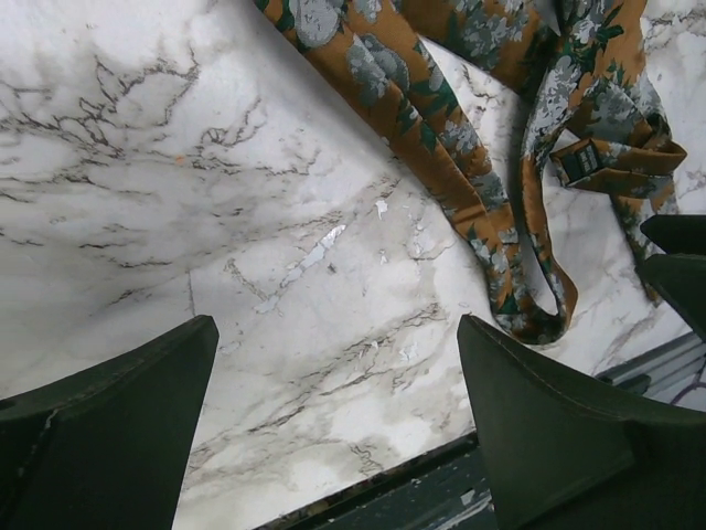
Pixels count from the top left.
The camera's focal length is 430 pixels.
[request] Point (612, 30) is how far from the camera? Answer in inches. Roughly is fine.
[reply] About 8 inches from the camera.
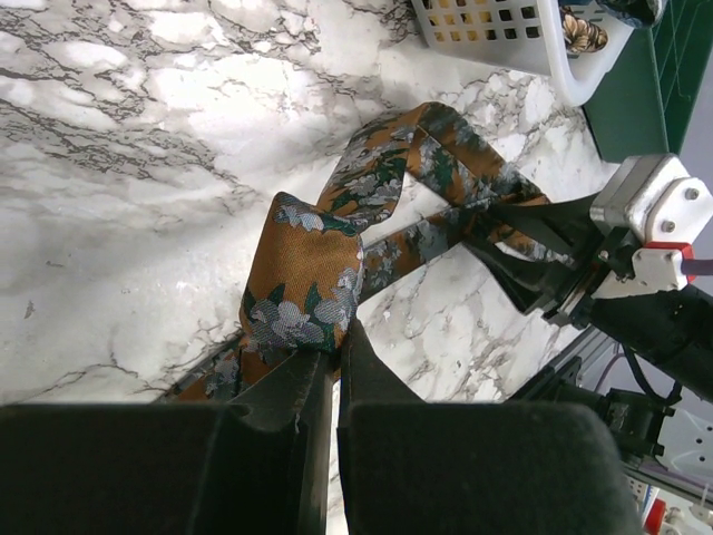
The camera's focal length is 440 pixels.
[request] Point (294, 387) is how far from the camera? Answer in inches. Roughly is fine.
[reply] About 3 inches from the camera.
